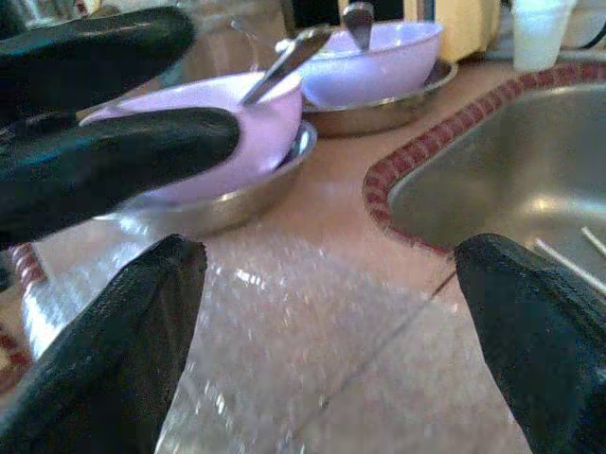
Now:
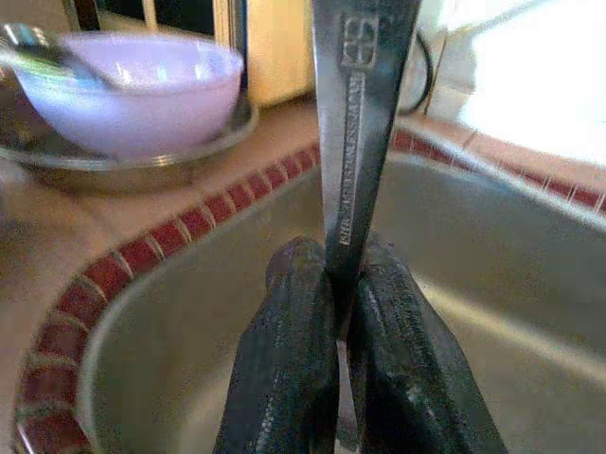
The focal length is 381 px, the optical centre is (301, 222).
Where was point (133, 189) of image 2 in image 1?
[374, 129]
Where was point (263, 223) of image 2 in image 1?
[470, 150]
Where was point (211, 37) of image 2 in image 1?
[402, 20]
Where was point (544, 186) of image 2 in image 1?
out of view
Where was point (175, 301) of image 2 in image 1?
[420, 201]
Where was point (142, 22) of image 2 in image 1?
[339, 25]
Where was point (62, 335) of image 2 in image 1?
[377, 196]
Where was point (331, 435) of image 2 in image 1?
on the gripper
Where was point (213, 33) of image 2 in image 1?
[403, 15]
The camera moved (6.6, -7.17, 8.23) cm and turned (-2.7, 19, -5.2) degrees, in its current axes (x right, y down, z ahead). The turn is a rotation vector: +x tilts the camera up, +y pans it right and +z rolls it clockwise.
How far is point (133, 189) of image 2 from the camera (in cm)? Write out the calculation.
Same point in image 1: (374, 129)
Lens distortion: small
Corrected for the turn = (374, 129) rotated by (2.7, -19, 5.2) degrees = (256, 112)
Disparity in x = 256 − 133 = 123 px
Pixels from centre = 256 − 301 = -45 px
Depth = (focal length × move right − pixels from centre × move ahead) ÷ disparity = (381 × 6.6 − (-45) × 8.23) ÷ 123 = (2514.6 − (-370.35)) ÷ 123 = 2884.95 ÷ 123 = 23.5 cm
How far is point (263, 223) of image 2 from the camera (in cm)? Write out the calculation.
Same point in image 1: (470, 150)
Lens distortion: small
Corrected for the turn = (470, 150) rotated by (2.7, -19, 5.2) degrees = (341, 147)
Disparity in x = 341 − 263 = 78 px
Pixels from centre = 341 − 301 = 40 px
Depth = (focal length × move right − pixels from centre × move ahead) ÷ disparity = (381 × 6.6 − 40 × 8.23) ÷ 78 = (2514.6 − 329.2) ÷ 78 = 2185.4 ÷ 78 = 28.0 cm
